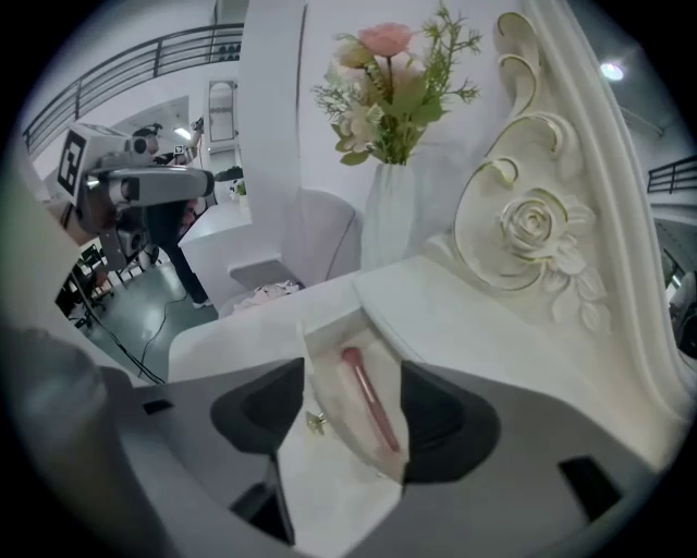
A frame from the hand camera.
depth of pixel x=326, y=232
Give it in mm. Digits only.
468
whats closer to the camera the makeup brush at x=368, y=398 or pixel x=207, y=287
makeup brush at x=368, y=398
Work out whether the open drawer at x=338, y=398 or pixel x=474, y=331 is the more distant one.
open drawer at x=338, y=398
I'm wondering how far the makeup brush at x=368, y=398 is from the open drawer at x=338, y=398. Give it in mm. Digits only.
32
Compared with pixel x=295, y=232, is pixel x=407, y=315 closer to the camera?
Yes.
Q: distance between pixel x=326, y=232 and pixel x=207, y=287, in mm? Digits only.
697
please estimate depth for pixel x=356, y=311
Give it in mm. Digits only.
175
